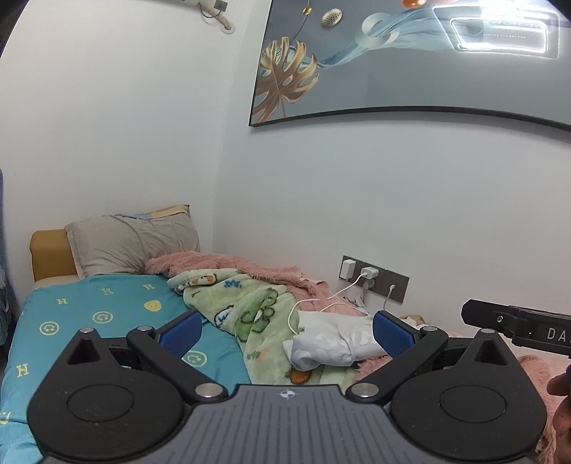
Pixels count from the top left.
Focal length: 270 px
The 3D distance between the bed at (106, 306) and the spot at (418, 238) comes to 106.1 centimeters.
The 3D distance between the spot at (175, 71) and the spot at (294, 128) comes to 83.4 centimeters.
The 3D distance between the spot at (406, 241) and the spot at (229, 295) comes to 60.3 centimeters.
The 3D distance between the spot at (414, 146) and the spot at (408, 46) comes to 35.4 centimeters.
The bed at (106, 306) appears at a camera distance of 77.7 centimeters.
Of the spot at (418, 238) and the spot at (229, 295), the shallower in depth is the spot at (418, 238).
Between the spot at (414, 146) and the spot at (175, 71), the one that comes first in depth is the spot at (414, 146).
